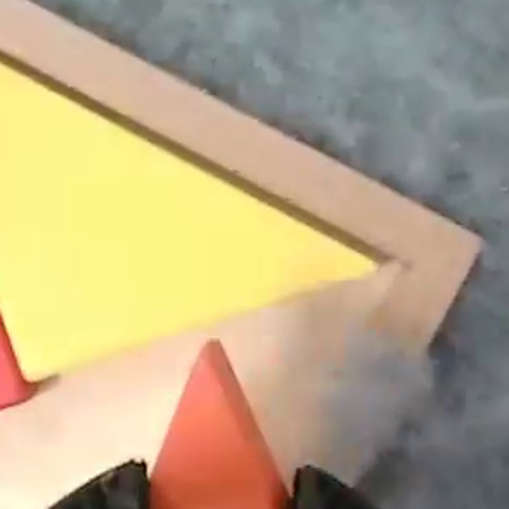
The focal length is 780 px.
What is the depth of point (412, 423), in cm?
15.7
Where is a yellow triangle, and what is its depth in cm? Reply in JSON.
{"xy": [116, 246], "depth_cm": 14.1}
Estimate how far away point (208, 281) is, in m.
0.14
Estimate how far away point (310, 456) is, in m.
0.15
